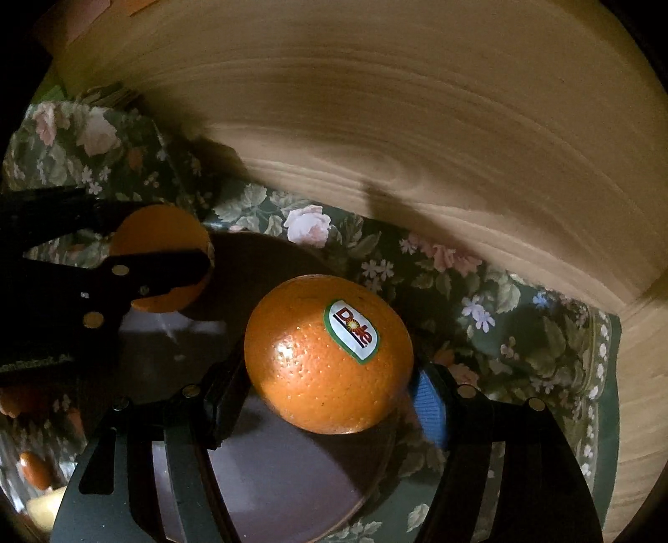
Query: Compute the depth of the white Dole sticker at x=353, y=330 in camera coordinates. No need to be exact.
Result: ~3 inches.
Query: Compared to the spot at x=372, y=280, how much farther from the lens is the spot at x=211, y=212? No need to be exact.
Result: ~1 inch.
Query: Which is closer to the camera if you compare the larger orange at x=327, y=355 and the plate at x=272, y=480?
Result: The larger orange.
